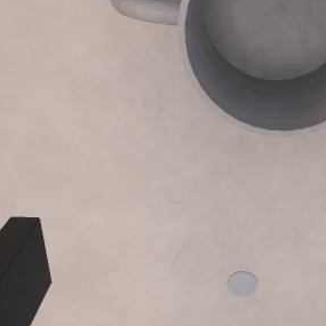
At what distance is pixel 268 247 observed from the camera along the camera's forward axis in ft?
1.195

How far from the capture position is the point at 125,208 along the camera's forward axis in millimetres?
368

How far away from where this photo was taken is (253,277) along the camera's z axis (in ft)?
1.230

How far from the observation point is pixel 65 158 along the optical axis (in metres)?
0.359

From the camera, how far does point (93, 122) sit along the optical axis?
0.344 metres

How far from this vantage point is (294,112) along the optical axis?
255 millimetres

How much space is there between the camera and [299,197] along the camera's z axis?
0.343 m

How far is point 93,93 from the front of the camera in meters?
0.335
